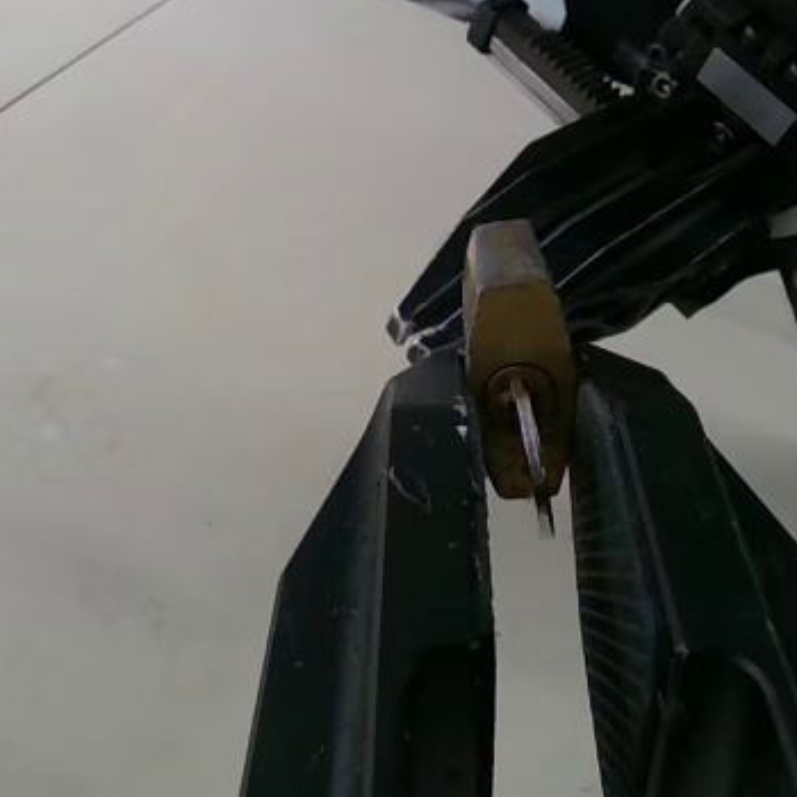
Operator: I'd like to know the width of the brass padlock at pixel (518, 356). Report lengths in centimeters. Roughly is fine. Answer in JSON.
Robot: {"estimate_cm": 1}
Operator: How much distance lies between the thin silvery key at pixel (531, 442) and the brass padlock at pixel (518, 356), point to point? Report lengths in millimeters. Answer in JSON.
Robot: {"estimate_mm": 9}
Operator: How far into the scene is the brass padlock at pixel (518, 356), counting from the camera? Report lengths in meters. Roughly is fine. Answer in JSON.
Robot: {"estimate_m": 0.09}
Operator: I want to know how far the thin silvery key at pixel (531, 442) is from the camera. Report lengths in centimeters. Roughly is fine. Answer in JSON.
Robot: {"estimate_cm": 9}
